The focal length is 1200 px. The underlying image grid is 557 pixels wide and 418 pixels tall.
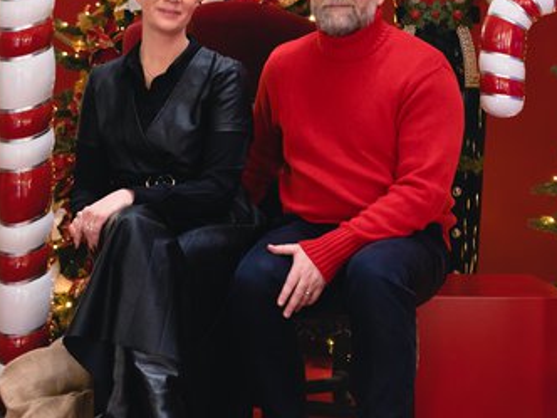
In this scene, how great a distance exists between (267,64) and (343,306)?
72cm

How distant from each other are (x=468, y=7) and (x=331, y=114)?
3.74 ft

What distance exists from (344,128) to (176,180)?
438 mm

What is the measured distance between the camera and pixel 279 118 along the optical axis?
3.13 m

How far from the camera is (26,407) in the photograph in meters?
2.89

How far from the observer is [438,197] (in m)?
2.87

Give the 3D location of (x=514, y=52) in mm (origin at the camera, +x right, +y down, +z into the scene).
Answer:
(565, -374, 2904)

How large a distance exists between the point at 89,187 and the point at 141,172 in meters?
0.17

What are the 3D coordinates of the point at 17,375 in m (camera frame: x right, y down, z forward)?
(-0.64, 0.41, 2.93)

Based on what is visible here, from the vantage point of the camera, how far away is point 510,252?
5099 mm

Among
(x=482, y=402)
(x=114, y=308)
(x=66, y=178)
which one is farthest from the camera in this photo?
(x=66, y=178)

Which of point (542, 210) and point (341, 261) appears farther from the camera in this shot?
point (542, 210)

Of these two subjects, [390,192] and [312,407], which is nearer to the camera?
[390,192]

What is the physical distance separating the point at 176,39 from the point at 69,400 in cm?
93

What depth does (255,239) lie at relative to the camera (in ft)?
9.89

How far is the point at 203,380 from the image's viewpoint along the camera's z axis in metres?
2.85

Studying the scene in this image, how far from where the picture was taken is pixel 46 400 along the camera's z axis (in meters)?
2.88

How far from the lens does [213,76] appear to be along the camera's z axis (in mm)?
2991

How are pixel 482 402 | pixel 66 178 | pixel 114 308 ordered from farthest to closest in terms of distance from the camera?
pixel 66 178
pixel 482 402
pixel 114 308

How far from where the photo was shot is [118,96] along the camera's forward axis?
3.02 meters

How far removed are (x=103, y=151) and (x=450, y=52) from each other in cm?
138

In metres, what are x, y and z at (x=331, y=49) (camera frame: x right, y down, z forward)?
(0.13, -0.40, 3.04)

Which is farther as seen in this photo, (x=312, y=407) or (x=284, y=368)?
(x=312, y=407)
